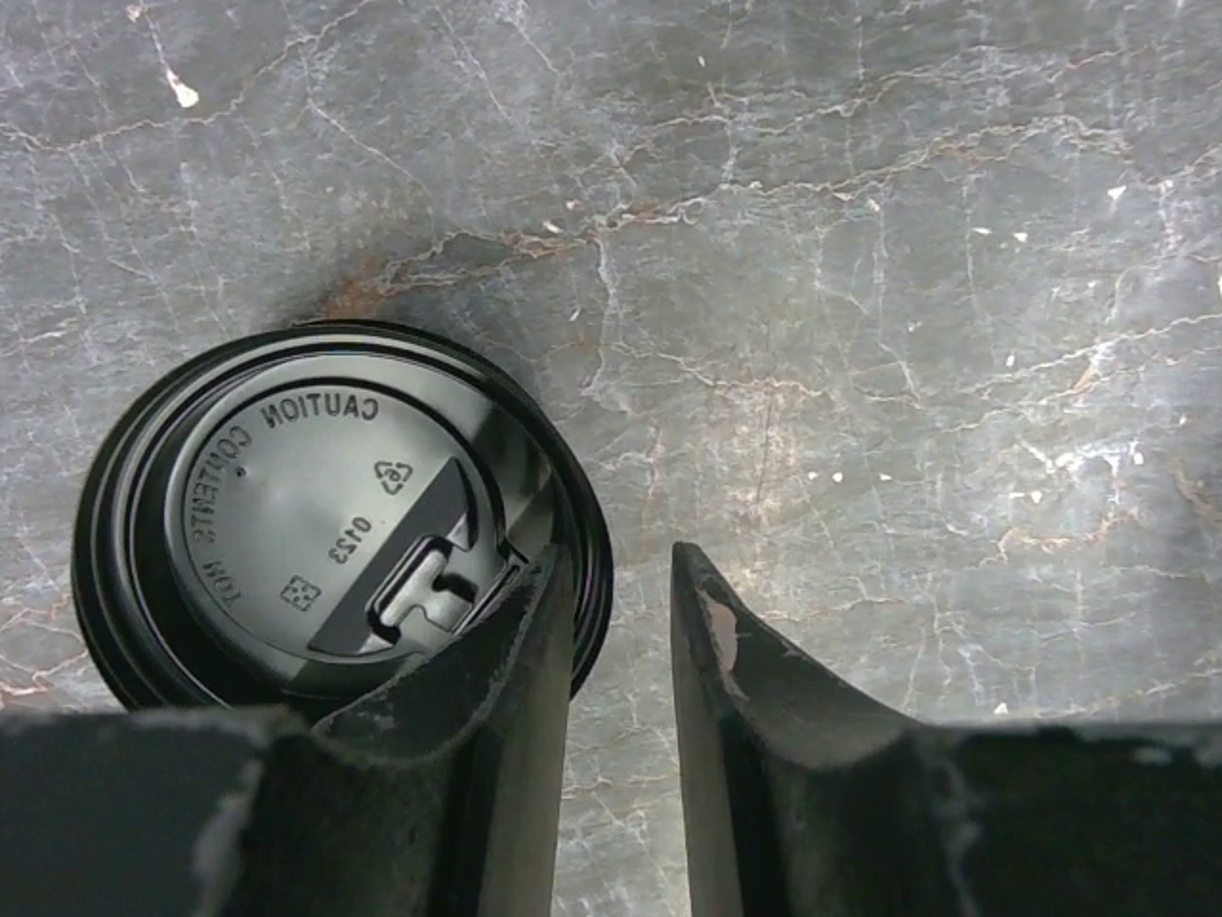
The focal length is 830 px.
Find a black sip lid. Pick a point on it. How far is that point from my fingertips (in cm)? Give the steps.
Where the fingertips would meet: pixel (618, 564), depth ~ 14.9 cm
Black sip lid: pixel (338, 478), depth ~ 15.5 cm
Ahead = object depth - fingertip depth = 15.5 - 14.9 = 0.6 cm
Right of the fingertips ~ -5.3 cm
Down from the fingertips ~ -1.5 cm
Straight-line distance = sqrt(ahead**2 + right**2 + down**2) = sqrt(0.6**2 + (-5.3)**2 + (-1.5)**2) = 5.5 cm
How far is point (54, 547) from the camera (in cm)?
21.5
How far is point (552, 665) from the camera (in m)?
0.117
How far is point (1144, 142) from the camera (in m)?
0.206
